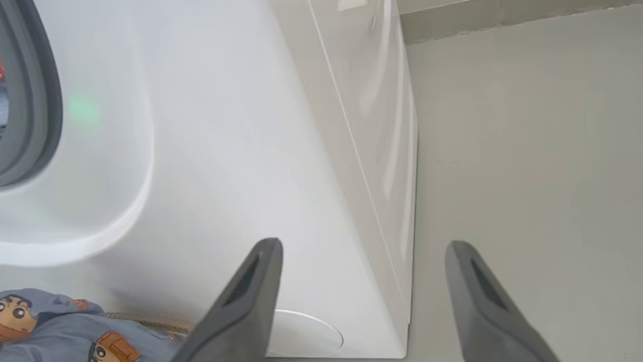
**Question:** Compute the depth of the spot at pixel (304, 40) in camera coordinates. Round it.
**Answer:** 20 centimetres

**Question:** Let me know the depth of the spot at pixel (374, 171). Round it.
**Answer:** 31 centimetres

**Question:** What's the range from the camera to the spot at pixel (197, 54)? Round it.
**Answer:** 19 centimetres

**Question:** What's the distance to the spot at pixel (572, 356) from the camera position? Round it.
**Answer:** 34 centimetres

**Question:** is the spot at pixel (164, 240) more distant from the lens than the spot at pixel (24, 266)
**Answer:** nope

**Question:** What's the distance from my viewpoint to the spot at pixel (285, 188)? Round it.
**Answer:** 24 centimetres

**Question:** Estimate, in the real 3D scene, the distance from the spot at pixel (572, 356) to the spot at pixel (197, 54). Round it.
**Answer:** 38 centimetres

